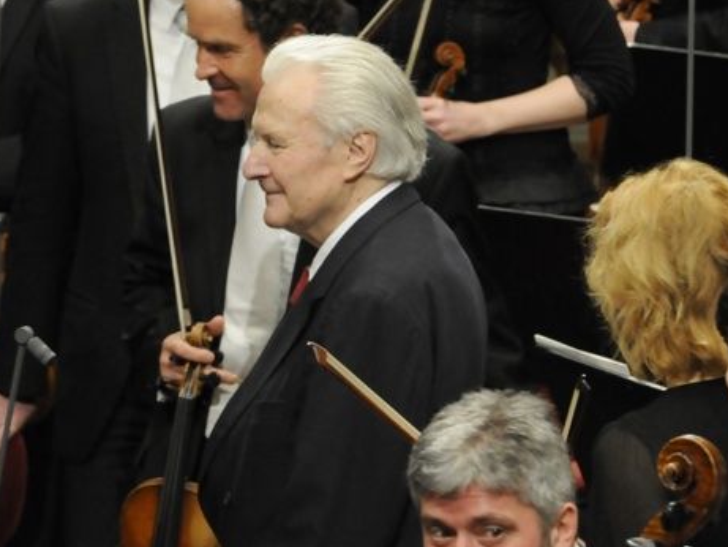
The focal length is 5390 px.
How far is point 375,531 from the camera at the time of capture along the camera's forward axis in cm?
709

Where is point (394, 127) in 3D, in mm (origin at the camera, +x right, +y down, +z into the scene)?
(42, -203, 7495)

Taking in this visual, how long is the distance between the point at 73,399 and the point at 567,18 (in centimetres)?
123

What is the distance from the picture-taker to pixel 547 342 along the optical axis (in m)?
7.46

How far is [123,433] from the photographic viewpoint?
377 inches

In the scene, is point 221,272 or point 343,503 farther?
point 221,272

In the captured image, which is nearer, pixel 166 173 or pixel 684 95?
pixel 166 173

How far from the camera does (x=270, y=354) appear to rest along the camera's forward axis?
740 cm

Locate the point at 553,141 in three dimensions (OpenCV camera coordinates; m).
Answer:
(0.36, -0.25, 10.38)

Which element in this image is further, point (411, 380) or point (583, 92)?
point (583, 92)

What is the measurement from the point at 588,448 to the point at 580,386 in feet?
2.76

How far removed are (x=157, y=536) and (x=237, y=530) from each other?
0.46 m

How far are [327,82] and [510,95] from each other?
2776 millimetres

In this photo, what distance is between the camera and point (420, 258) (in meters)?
7.25

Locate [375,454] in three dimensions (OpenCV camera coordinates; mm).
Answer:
(15, 238, 7093)

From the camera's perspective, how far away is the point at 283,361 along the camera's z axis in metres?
7.33

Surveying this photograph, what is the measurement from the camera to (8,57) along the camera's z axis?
10243mm

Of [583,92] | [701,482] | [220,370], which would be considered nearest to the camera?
[701,482]

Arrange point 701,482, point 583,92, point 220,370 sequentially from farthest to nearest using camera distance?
point 583,92, point 220,370, point 701,482

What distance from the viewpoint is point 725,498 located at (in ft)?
22.5

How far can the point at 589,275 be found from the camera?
748 cm

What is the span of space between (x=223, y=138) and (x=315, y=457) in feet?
5.26

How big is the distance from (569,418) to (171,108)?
1889mm
